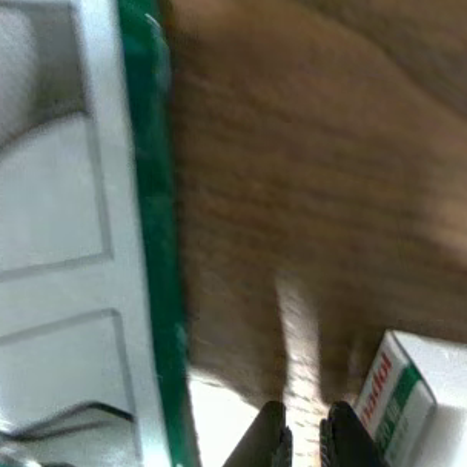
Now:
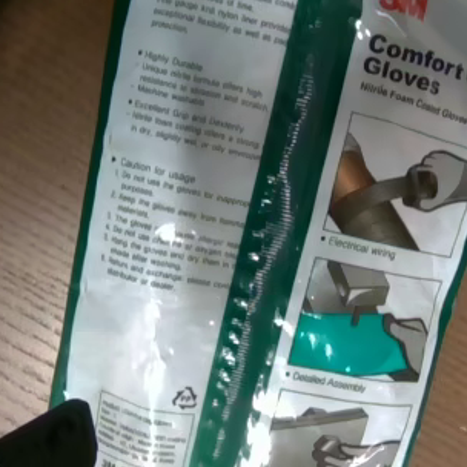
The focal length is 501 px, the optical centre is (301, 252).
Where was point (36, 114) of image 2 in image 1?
out of view
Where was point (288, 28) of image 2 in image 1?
out of view
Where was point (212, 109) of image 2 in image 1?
out of view
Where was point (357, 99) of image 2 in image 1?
out of view
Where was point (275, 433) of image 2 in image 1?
out of view
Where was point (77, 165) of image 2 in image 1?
out of view
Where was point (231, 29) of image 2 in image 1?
out of view
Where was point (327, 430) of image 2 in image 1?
out of view
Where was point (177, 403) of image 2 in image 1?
out of view
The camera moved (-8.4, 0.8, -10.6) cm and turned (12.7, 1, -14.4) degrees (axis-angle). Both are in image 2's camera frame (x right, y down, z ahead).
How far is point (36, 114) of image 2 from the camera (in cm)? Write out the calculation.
In image 1: out of view, so can't triangulate
Depth ≈ 16.4 cm
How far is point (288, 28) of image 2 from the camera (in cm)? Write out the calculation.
In image 1: out of view, so can't triangulate
Depth ≈ 15.2 cm
